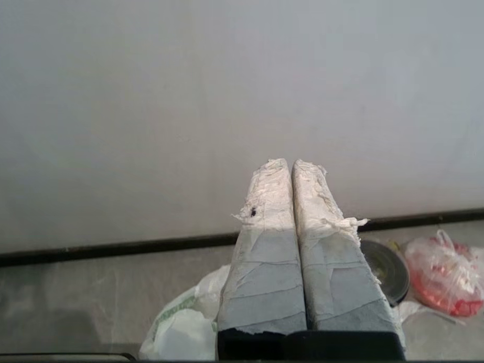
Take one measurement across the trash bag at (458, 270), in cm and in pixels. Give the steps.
Actual size ≈ 16.6 cm
Edges: (442, 311), (469, 246)
Apparent size = √((469 − 442)² + (311 − 246)²) = 70 px
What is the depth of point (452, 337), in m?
0.740
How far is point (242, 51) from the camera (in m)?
0.533
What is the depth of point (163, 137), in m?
0.642
